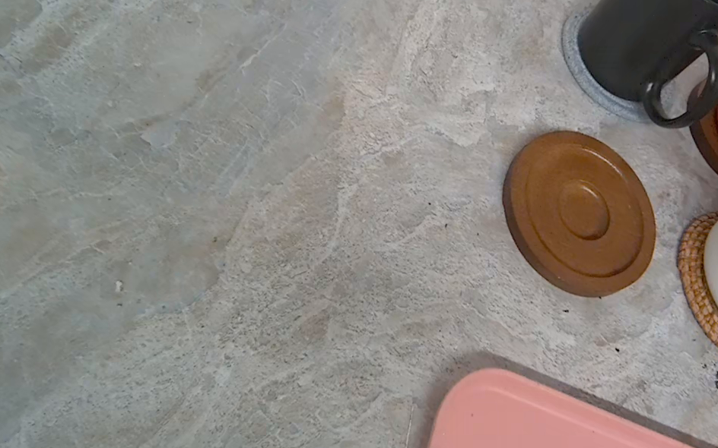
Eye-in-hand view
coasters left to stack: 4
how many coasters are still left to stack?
There are 4 coasters left to stack.
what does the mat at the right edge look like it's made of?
It looks like woven rattan or wicker.
Give the depth of the brown disc at (711,147) relative to the camera. Report lengths in inches.
14.2
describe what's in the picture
A grey stone-look surface with a brown disc, a dark mug on a grey coaster, part of a pink tray and a woven mat at the right edge.
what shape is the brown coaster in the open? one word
Round
